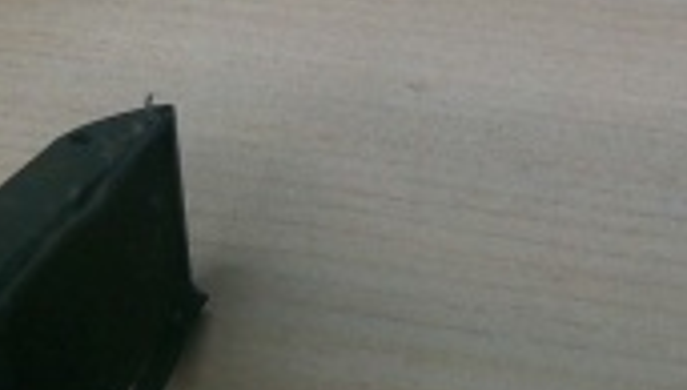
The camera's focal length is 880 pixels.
Input: Checking: how far is pixel (504, 207) from pixel (464, 62)? Give it in centimetres. Round it.
Output: 2 cm
Input: Checking: how far is pixel (512, 74) from pixel (536, 235)? Give it in centimetres. Round it.
Output: 2 cm
Input: Checking: how far is pixel (214, 54) from pixel (30, 203)?
[A] 23 cm
[B] 11 cm
[C] 5 cm
[D] 3 cm
Output: C
Input: how about pixel (504, 207), is it farther than 5 cm from the camera
[A] No
[B] Yes
Output: B
Input: How far off is pixel (419, 110) from whoever took this picture?
[A] 3 cm
[B] 11 cm
[C] 6 cm
Output: B
